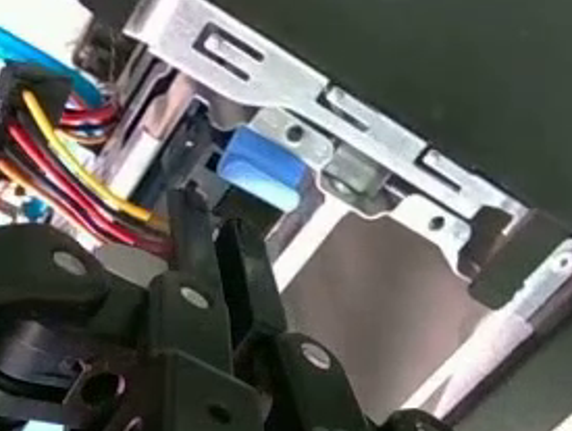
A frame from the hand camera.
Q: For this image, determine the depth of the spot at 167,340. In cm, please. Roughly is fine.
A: Maybe 10 centimeters.
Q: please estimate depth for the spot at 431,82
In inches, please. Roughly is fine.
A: About 6 inches from the camera.
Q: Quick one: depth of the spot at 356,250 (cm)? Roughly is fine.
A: 29 centimeters.
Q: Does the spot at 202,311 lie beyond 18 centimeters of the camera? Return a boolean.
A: False
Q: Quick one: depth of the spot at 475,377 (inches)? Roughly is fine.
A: Depth: 7 inches.
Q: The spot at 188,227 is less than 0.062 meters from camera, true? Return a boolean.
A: False
